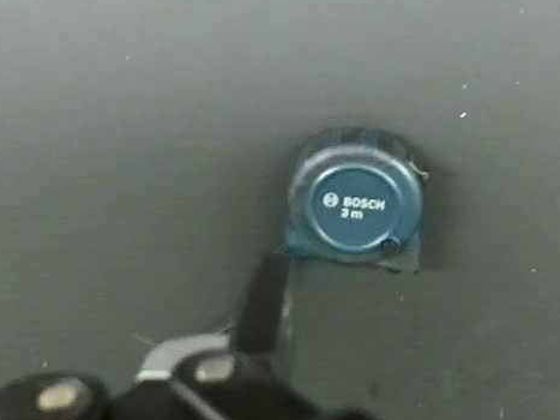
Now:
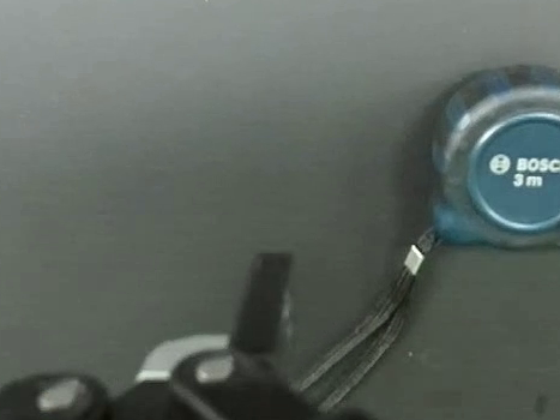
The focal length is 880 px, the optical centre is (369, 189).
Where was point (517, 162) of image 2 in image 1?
[343, 199]
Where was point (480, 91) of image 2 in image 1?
[319, 145]
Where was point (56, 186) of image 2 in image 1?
[1, 191]
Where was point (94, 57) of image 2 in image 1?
[35, 95]
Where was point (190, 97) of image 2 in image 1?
[106, 131]
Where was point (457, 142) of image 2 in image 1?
[299, 181]
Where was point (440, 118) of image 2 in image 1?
[291, 161]
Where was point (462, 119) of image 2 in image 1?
[304, 164]
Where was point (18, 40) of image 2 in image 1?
out of view
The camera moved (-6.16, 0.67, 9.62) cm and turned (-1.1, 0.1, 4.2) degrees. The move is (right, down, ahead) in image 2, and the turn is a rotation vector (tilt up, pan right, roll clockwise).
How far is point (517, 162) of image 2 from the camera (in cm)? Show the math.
Match in image 1: (343, 199)
Lens distortion: small
Corrected for the turn = (343, 199) rotated by (1.1, -0.1, -4.2) degrees = (342, 184)
Parallax in x = 342 - 517 = -175 px
Pixels from centre = 342 - 369 = -27 px
Depth = (focal length * move right - pixels from centre * move ahead) / parallax = (880 * (-6.16) - (-27) * 9.62) / (-175) = (-5420.8 - (-259.74)) / (-175) = -5161.06 / (-175) = 29.5 cm
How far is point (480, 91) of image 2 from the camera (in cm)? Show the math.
Match in image 1: (319, 145)
Lens distortion: small
Corrected for the turn = (319, 145) rotated by (1.1, -0.1, -4.2) degrees = (314, 132)
Parallax in x = 314 - 480 = -166 px
Pixels from centre = 314 - 369 = -55 px
Depth = (focal length * move right - pixels from centre * move ahead) / parallax = (880 * (-6.16) - (-55) * 9.62) / (-166) = (-5420.8 - (-529.1)) / (-166) = -4891.7 / (-166) = 29.5 cm
